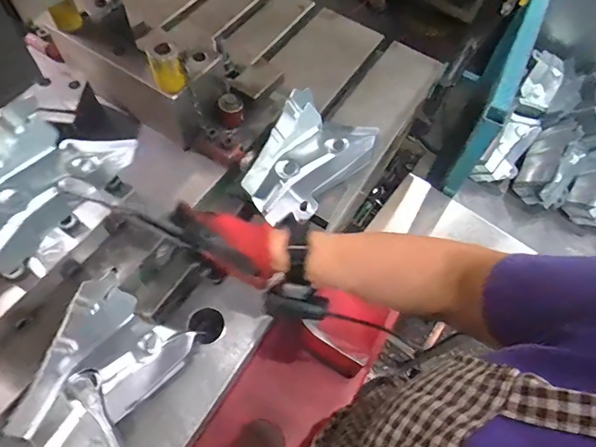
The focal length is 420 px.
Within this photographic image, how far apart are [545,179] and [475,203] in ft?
0.800

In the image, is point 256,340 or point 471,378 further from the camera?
point 256,340

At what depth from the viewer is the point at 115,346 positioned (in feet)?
1.929

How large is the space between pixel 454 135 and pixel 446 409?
925 millimetres

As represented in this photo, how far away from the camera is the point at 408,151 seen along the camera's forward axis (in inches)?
43.43

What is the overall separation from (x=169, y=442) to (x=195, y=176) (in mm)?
361

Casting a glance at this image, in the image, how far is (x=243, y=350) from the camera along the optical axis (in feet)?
1.844

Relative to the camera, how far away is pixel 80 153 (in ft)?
1.749

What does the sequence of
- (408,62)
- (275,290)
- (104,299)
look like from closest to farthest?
(275,290)
(104,299)
(408,62)

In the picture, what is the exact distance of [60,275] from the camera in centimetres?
51.6

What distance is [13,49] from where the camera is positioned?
1.230 feet

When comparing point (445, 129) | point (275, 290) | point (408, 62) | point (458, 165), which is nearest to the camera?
point (275, 290)

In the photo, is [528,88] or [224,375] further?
[528,88]

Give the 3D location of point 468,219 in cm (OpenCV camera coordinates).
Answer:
(39.3, -1.0, 96.8)

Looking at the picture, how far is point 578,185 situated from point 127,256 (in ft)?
3.889

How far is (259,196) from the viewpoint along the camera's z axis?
646mm

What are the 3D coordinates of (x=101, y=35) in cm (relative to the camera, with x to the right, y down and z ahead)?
(-28.8, -27.5, 61.4)

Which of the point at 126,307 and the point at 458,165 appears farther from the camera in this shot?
the point at 458,165

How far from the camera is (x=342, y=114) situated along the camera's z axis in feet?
2.648

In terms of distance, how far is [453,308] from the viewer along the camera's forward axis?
1.308ft

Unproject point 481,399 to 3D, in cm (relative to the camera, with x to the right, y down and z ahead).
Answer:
(10.7, 10.2, 24.3)

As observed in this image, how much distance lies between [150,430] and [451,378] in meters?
0.402

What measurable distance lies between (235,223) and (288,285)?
3.42 inches
